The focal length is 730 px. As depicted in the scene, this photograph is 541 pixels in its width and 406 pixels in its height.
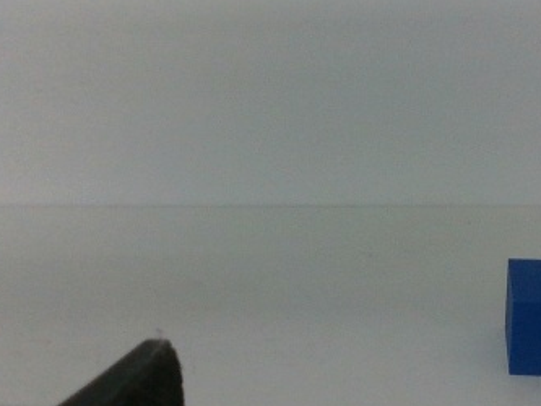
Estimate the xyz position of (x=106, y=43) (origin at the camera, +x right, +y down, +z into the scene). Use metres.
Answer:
(-0.139, -0.137, 0.650)

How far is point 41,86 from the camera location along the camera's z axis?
2.223ft

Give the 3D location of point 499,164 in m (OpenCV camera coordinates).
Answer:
(0.200, -0.034, 0.626)

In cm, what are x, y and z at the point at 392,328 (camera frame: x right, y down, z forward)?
(8.0, 8.3, 47.6)

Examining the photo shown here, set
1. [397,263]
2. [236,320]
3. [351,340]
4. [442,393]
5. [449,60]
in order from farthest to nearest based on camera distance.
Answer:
[449,60]
[397,263]
[236,320]
[351,340]
[442,393]

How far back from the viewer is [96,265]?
60.0 cm

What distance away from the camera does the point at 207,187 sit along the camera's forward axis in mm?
687

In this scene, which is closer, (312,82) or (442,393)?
(442,393)

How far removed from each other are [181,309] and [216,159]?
0.613 feet

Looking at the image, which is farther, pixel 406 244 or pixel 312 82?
pixel 312 82

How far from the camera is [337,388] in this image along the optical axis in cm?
42.3

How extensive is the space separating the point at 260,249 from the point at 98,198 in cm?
19.3

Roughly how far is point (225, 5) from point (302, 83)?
90mm

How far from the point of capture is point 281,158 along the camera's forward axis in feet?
2.172

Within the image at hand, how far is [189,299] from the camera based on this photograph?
53.8 centimetres

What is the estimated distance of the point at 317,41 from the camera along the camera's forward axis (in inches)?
24.20

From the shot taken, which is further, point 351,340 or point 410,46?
point 410,46

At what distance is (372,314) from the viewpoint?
0.495m

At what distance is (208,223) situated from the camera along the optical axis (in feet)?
2.157

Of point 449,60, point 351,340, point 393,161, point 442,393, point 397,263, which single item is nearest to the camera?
point 442,393

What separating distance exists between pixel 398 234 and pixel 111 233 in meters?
0.248

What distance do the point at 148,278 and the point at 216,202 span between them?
0.139 meters

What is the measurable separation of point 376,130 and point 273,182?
4.18 inches
